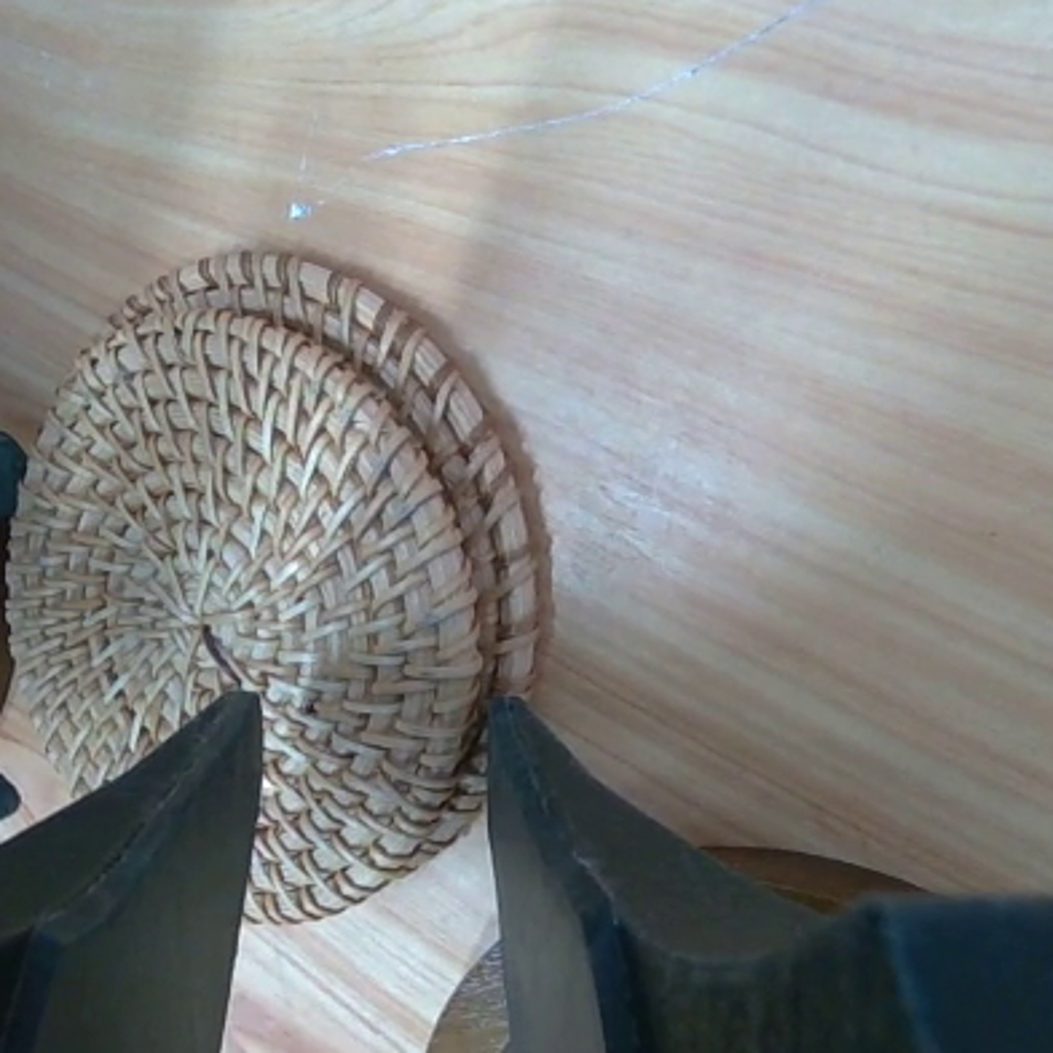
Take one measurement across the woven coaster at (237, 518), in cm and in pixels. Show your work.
True span ≈ 9.6 cm
Opposite edges: (202, 312), (285, 920)
Span in the image = √((285 - 202)² + (920 - 312)²) = 614 px
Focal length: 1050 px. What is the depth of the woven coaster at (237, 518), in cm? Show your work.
Distance = focal length × true span / span in the image = 1050 × 9.6 / 614 = 16.4 cm
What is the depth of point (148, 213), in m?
0.18
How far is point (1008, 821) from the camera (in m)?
0.12
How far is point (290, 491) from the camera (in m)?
0.16
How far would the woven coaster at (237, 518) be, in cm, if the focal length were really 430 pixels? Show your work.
Distance = focal length × true span / span in the image = 430 × 9.6 / 614 = 6.7 cm
